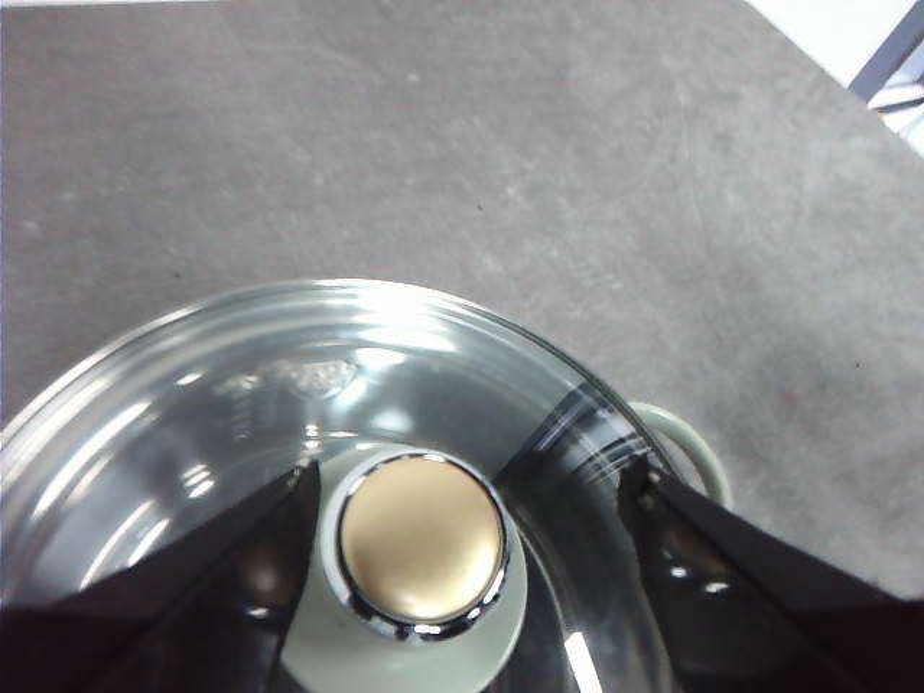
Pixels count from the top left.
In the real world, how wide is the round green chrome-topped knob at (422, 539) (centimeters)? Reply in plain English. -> Measured across, the round green chrome-topped knob at (422, 539) comes to 3.9 centimeters.
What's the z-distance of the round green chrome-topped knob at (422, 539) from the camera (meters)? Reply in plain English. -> In this image, the depth of the round green chrome-topped knob at (422, 539) is roughly 0.153 meters.
